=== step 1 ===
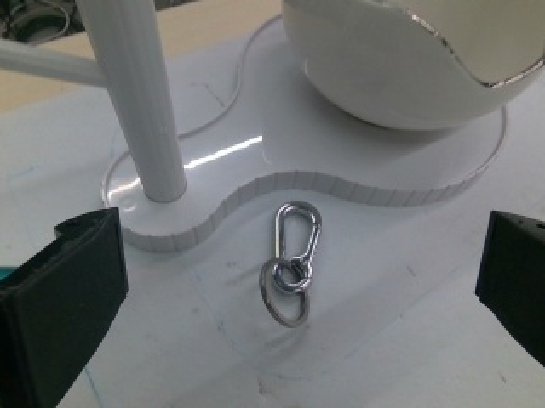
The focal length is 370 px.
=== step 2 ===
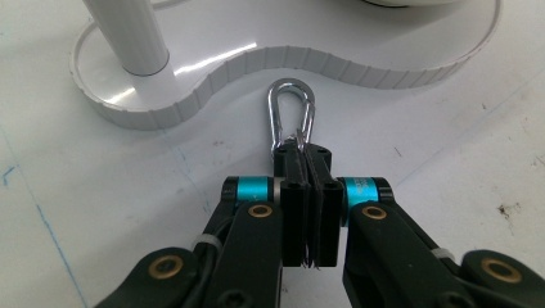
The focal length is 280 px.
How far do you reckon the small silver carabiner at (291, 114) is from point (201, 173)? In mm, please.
51 mm
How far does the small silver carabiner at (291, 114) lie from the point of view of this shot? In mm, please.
135 mm
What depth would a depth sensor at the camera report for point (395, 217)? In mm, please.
67 mm
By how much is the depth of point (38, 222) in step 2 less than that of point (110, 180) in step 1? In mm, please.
69 mm
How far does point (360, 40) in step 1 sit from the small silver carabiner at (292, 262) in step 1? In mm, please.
100 mm
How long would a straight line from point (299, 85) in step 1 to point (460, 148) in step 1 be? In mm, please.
99 mm
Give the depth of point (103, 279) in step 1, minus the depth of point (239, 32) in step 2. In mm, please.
-53 mm
